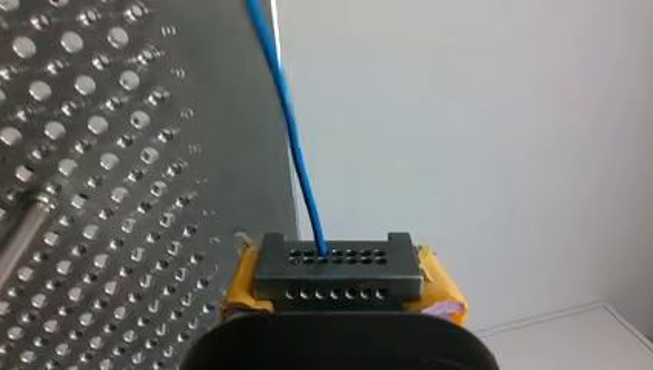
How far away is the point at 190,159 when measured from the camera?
0.815 feet

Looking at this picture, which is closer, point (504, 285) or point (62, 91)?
point (62, 91)

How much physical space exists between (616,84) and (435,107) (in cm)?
46.0

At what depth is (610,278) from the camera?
139.9cm

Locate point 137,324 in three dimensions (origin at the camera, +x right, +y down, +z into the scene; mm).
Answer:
(-119, 79, 291)

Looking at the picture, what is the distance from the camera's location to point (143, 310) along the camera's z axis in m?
0.29

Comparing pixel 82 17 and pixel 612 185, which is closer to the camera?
pixel 82 17

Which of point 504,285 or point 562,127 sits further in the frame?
point 504,285

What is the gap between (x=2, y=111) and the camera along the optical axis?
21.7cm

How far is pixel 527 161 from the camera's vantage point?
1129mm

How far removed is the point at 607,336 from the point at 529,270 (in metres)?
0.31

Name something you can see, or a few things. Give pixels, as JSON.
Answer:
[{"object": "blue cable", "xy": [299, 154]}]

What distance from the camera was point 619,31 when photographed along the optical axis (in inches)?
40.60

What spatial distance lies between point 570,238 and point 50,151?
1.33 metres

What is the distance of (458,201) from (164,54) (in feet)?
3.27

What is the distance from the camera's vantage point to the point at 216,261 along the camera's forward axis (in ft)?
0.93

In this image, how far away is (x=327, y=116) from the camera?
94.4 centimetres

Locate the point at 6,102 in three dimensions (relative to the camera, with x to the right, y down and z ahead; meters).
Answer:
(-0.150, -0.044, 0.216)
